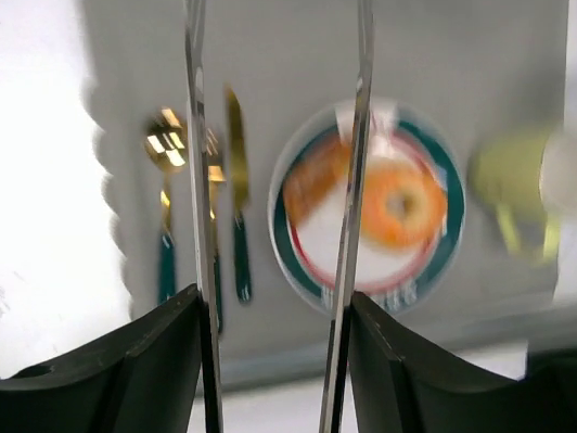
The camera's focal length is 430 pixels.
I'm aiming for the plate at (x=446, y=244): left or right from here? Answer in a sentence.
Compared with the jaws, the plate at (x=446, y=244) is off to the right.
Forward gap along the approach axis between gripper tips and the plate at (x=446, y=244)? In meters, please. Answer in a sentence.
The approach depth from the fingertips to the plate at (x=446, y=244) is about 0.196 m.
